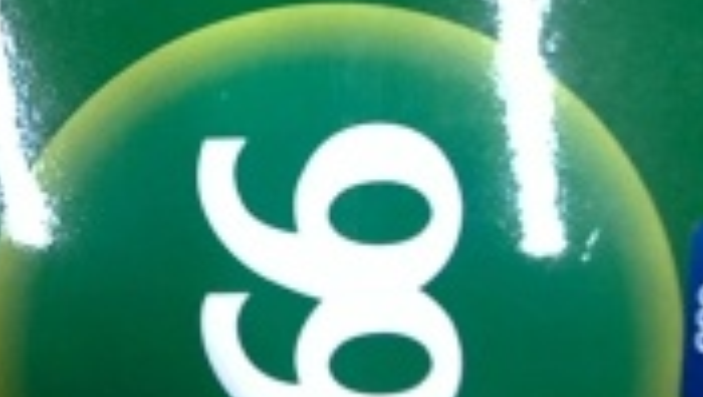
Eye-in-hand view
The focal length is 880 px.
what depth is the spot at <592, 282> at
Give it in inches.
=> about 3 inches
what depth is the spot at <576, 242> at
Give it in inches.
=> about 3 inches
Let me know the depth of the spot at <540, 390>. Give it in inches.
=> about 3 inches
please estimate depth for the spot at <166, 134>
Give it in inches.
=> about 3 inches
